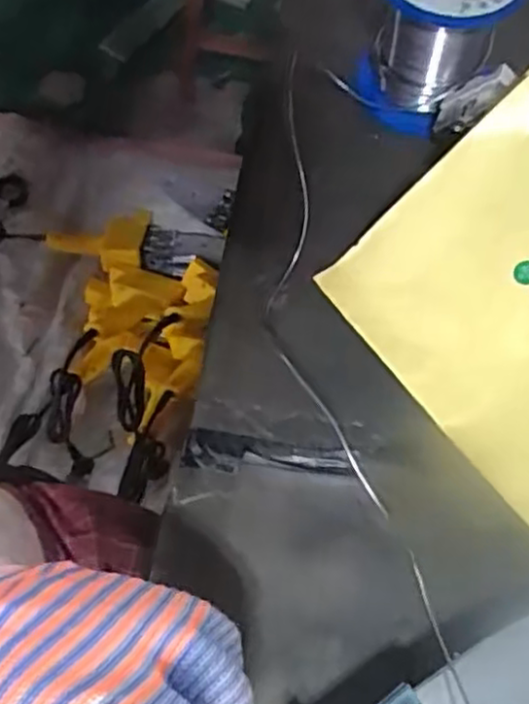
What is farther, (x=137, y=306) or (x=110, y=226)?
(x=110, y=226)

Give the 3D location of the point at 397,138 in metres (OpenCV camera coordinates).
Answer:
(0.064, -0.102, 0.340)

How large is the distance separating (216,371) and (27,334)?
36.43 inches

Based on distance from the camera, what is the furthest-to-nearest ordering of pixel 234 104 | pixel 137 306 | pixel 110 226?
pixel 234 104
pixel 110 226
pixel 137 306

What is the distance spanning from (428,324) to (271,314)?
66mm

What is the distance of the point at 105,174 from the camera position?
1377mm

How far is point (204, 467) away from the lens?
0.273 m

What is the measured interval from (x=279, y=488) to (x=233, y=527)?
22 millimetres

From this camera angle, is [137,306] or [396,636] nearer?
[396,636]

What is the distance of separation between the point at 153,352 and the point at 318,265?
2.630ft

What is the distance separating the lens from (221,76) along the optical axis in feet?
4.532

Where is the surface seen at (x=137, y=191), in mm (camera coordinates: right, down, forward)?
(-232, -295, 1335)

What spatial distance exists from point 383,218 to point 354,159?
53 mm

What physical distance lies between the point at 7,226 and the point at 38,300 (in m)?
0.151

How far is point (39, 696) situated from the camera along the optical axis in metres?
0.162

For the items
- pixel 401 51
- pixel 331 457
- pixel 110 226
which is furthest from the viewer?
pixel 110 226

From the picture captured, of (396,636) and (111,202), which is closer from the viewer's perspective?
(396,636)

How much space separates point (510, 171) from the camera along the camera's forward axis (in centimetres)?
28.3

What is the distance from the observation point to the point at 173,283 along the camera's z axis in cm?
109.4

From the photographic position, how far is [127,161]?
4.484ft

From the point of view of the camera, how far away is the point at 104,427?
1116mm

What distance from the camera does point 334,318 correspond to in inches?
11.80

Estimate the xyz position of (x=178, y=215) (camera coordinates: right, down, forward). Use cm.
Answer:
(-14.9, -23.9, 126.4)
